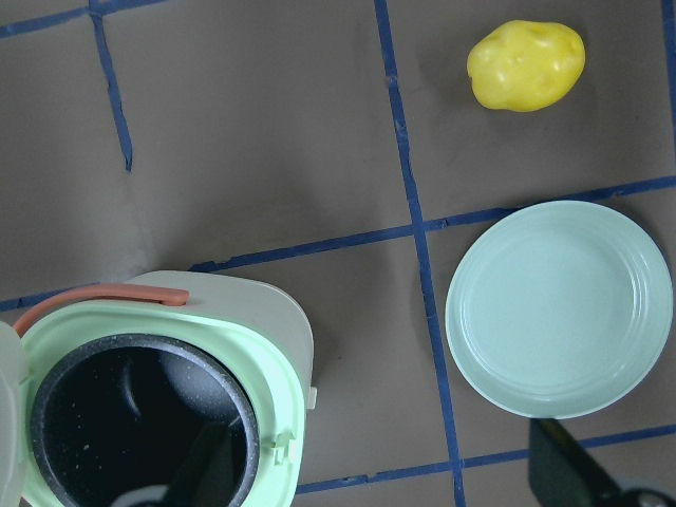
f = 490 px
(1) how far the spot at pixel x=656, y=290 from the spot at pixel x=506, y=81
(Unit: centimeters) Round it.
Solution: about 23 centimeters
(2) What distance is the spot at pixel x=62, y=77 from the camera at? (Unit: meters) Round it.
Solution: about 0.43 meters
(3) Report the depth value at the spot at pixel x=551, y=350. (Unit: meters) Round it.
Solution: about 0.45 meters
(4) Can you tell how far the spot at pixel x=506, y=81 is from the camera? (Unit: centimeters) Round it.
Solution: about 38 centimeters
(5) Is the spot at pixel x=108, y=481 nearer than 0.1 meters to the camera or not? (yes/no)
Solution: no
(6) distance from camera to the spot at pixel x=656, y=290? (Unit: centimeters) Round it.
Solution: about 43 centimeters
